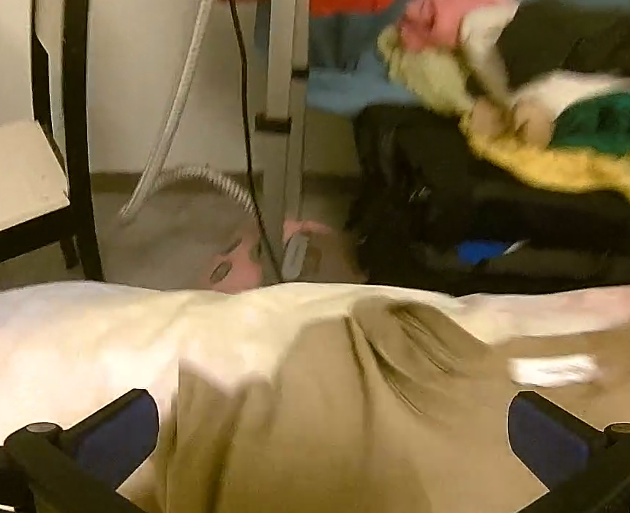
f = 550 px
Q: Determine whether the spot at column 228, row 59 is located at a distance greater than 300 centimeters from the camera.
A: Nope
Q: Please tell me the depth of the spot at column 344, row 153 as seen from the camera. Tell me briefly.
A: 116.3 centimeters, roughly.
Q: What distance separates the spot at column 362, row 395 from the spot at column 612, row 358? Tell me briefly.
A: The distance is about 15.2 centimeters.
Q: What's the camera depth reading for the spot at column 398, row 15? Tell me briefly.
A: It's about 103.5 centimeters away.
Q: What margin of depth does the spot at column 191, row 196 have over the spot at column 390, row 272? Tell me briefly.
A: It's 36.7 centimeters deeper.
